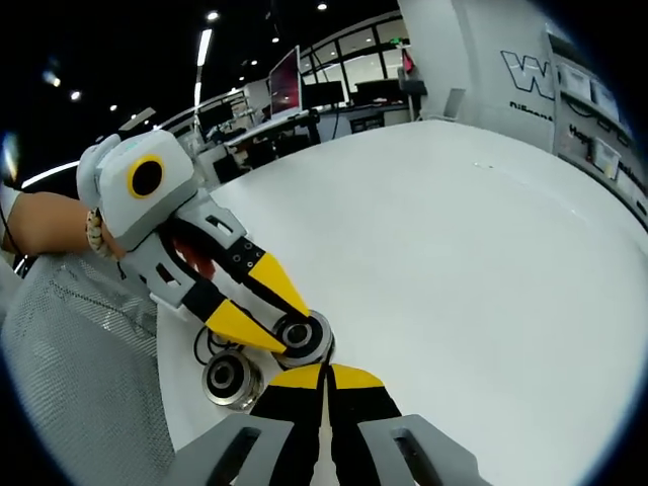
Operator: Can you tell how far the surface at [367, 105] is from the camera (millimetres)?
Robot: About 1567 mm from the camera.
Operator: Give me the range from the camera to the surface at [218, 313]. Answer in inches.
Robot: 4.4 in, roughly.
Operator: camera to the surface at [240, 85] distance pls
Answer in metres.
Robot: Close to 3.081 m.
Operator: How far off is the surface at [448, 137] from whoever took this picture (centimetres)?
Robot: Its depth is about 48.4 cm.
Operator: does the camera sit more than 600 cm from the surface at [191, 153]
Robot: no
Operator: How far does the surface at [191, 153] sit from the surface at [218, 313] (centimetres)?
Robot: My estimate is 487.8 cm.
